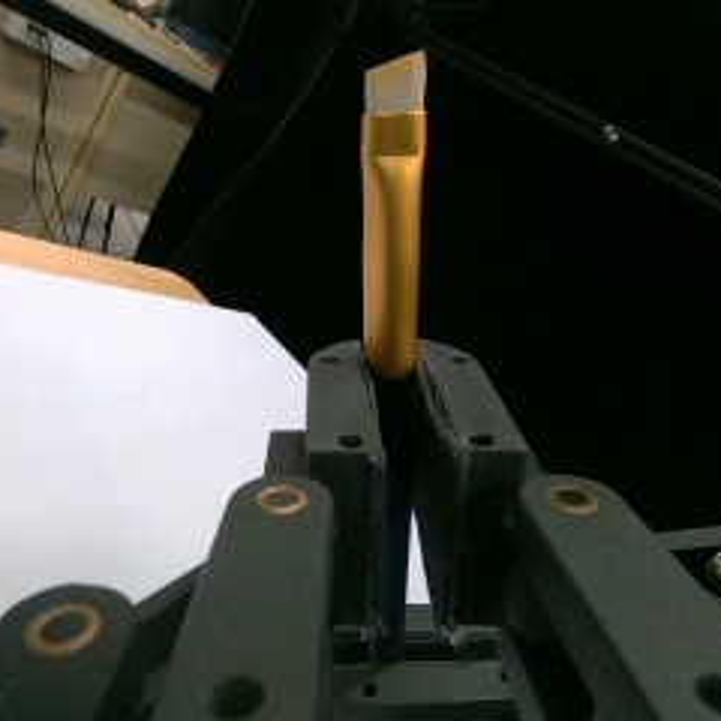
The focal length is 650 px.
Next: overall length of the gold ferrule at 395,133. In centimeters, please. 3.9
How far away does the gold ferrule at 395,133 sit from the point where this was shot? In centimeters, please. 9.0
